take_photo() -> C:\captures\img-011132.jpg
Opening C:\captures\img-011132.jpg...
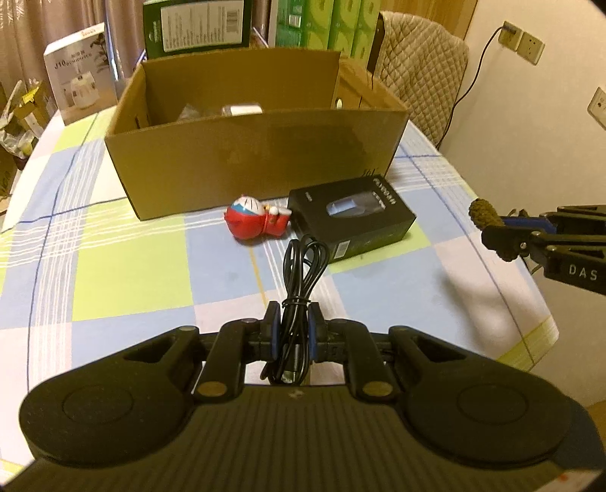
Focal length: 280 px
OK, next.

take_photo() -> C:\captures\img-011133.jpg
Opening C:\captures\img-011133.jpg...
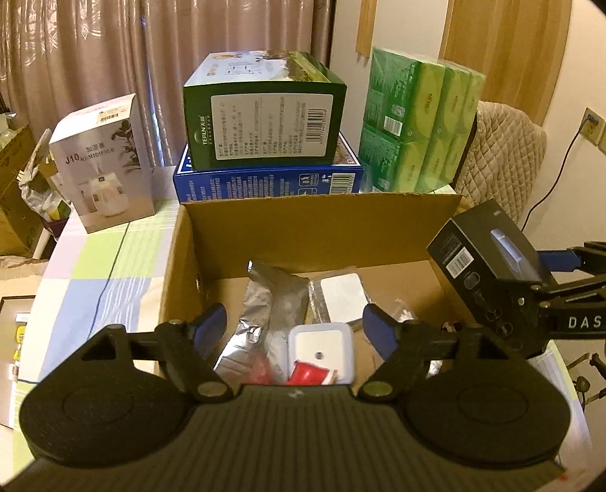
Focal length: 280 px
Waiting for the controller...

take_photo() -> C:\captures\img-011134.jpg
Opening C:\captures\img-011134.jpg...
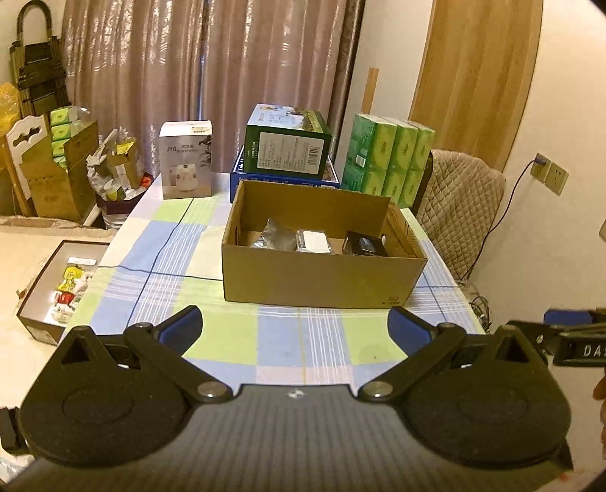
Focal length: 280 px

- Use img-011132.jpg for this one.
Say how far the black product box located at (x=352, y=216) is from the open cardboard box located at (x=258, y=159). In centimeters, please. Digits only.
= 11.6
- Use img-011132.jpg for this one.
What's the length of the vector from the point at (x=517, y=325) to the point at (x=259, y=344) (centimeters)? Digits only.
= 36.0
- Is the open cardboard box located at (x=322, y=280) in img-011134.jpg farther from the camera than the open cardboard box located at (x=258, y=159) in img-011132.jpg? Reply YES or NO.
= YES
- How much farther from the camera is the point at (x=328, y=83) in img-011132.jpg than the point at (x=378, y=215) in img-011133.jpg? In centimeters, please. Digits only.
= 13.1
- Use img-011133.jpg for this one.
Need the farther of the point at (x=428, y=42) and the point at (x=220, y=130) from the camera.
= point at (x=428, y=42)
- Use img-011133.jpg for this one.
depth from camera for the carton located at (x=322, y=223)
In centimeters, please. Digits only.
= 30.7
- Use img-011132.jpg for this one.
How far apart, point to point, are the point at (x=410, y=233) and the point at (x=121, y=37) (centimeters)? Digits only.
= 155.8
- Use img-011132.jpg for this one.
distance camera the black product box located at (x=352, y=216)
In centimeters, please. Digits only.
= 29.2
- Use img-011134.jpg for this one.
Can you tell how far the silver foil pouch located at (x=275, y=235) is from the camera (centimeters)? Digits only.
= 55.5
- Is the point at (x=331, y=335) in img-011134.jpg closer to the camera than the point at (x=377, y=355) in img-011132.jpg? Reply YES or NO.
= NO
